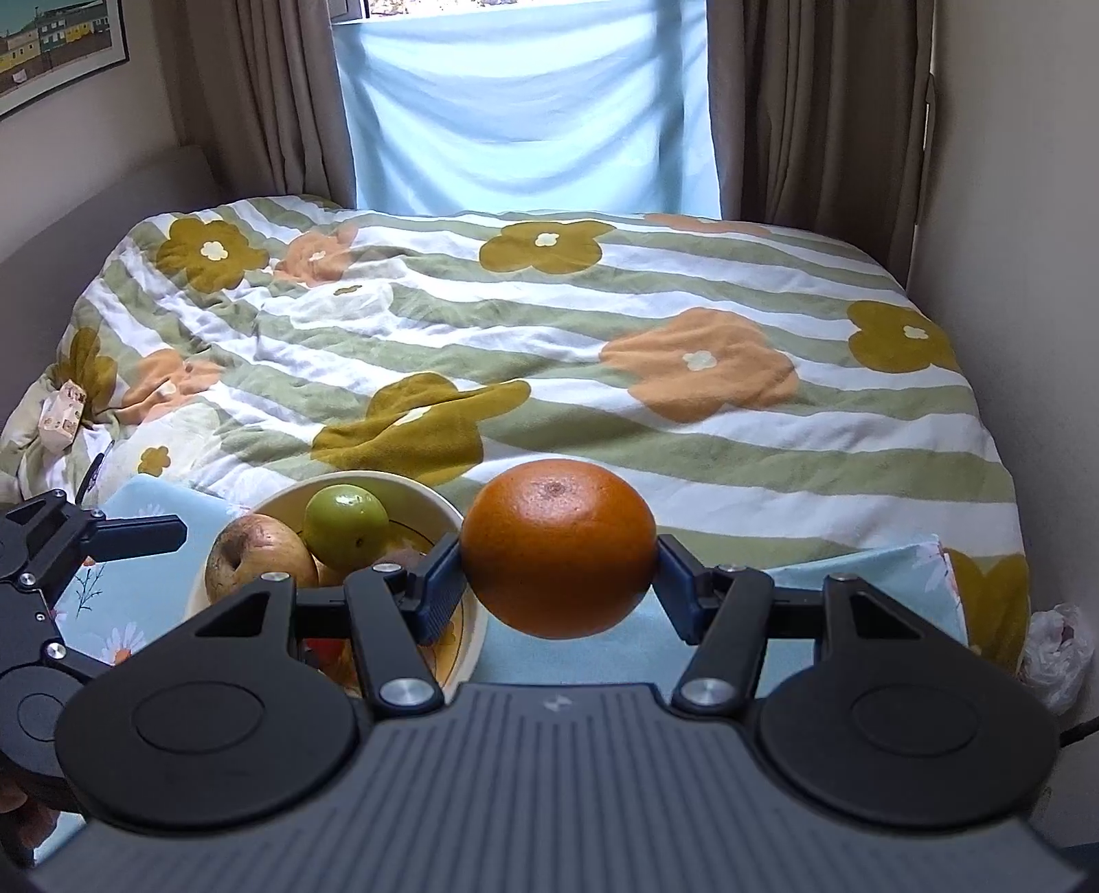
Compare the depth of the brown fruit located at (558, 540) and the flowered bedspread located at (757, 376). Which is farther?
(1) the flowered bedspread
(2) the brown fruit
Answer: (1) the flowered bedspread
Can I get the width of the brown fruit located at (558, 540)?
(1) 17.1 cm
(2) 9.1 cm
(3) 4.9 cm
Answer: (3) 4.9 cm
